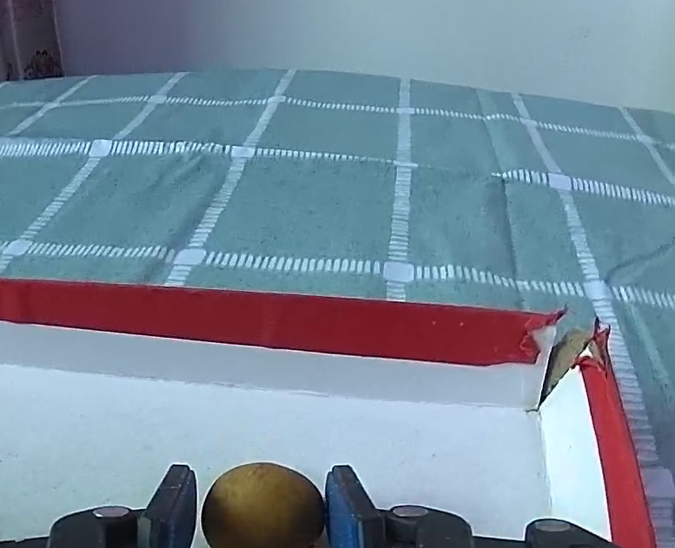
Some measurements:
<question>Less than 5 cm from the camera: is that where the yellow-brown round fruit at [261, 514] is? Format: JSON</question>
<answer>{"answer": false}</answer>
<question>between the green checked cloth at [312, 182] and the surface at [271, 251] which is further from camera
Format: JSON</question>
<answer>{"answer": "green checked cloth at [312, 182]"}</answer>
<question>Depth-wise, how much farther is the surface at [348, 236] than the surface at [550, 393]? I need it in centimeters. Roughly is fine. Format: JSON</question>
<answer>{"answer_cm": 10}</answer>
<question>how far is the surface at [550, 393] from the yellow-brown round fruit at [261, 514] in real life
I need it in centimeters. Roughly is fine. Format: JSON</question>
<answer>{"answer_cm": 11}</answer>
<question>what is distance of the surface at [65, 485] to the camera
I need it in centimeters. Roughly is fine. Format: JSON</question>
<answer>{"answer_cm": 17}</answer>
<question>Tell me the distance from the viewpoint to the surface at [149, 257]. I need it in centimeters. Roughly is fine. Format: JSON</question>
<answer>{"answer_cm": 28}</answer>
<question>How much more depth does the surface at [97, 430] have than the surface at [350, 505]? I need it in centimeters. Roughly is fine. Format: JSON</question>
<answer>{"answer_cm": 8}</answer>
